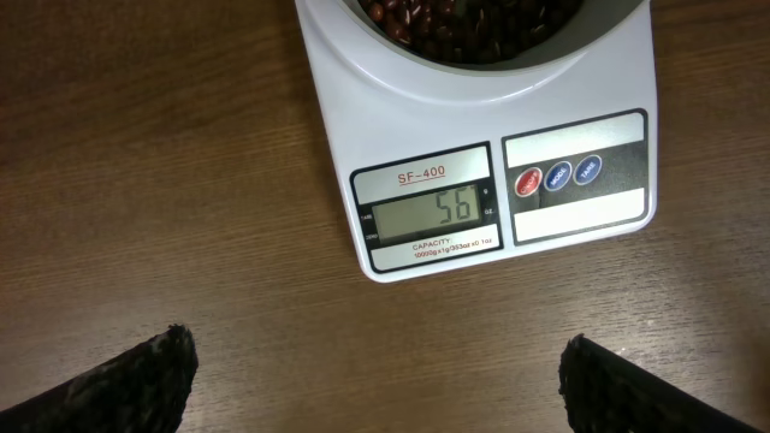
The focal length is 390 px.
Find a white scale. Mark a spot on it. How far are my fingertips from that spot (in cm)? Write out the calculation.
Where the fingertips would meet: pixel (382, 355), depth ~ 9.5 cm
White scale: pixel (496, 161), depth ~ 18.6 cm
Forward = object depth - fingertip depth = 18.6 - 9.5 = 9.1 cm
Right of the fingertips ~ 5.3 cm
Down from the fingertips ~ -6.0 cm
Distance = sqrt(forward**2 + right**2 + down**2) = sqrt(9.1**2 + 5.3**2 + (-6.0)**2) = 12.1 cm
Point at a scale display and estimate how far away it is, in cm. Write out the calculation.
Location: (439, 209)
Opposite edges: (375, 223), (477, 201)
Size in the image = sqrt((477 - 375)**2 + (223 - 201)**2) = 104 px
Actual size ~ 5.2 cm
Distance from the camera = focal length * actual size / size in the image = 390 * 5.2 / 104 = 19.5 cm
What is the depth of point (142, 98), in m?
0.205
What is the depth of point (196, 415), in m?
0.240
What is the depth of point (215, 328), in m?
0.229
